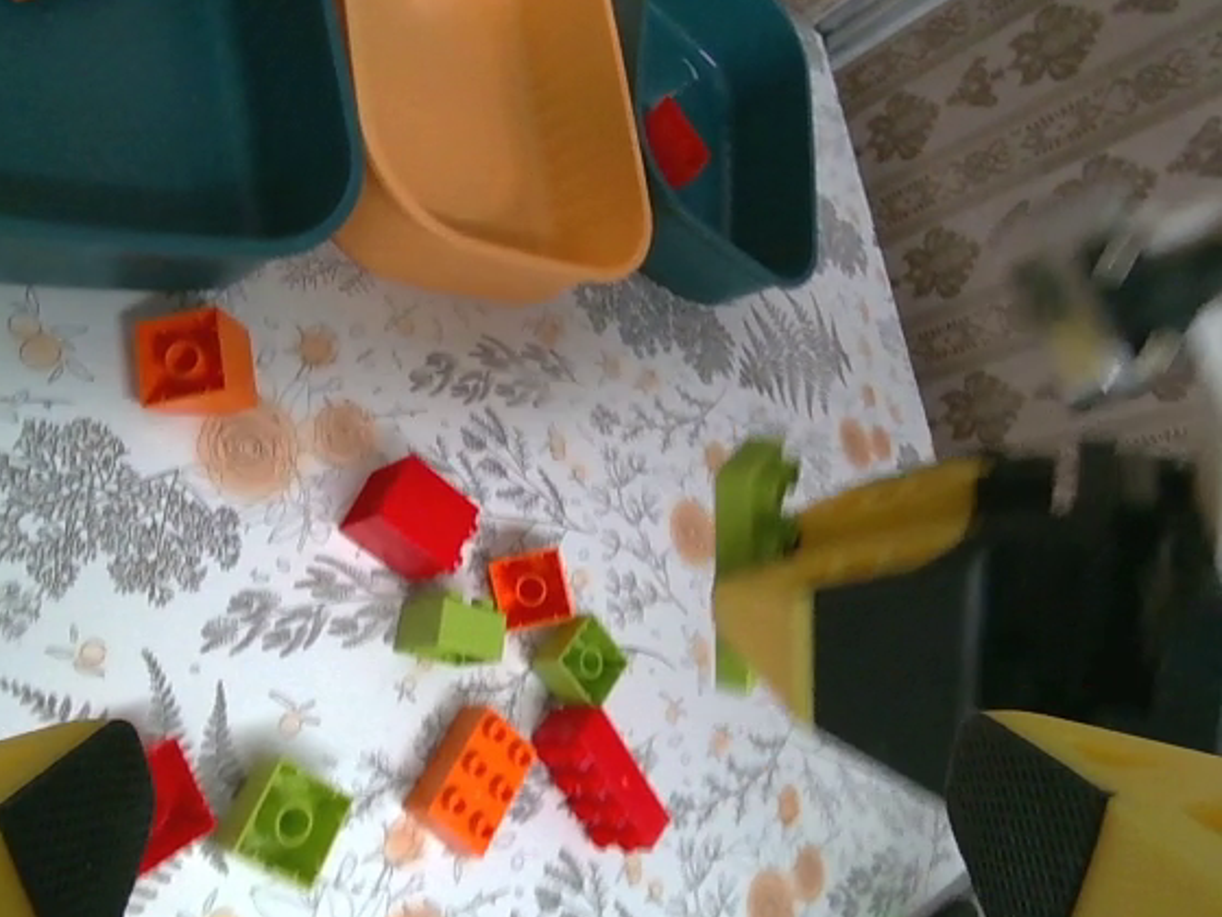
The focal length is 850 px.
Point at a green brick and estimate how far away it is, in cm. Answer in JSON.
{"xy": [284, 824], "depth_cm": 28.4}
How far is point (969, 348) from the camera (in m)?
0.76
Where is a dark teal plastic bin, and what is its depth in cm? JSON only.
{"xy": [710, 40], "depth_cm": 60.9}
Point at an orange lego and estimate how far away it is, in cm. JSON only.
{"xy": [463, 793], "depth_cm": 32.1}
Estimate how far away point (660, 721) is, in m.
0.43
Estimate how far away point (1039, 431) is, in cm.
72.1
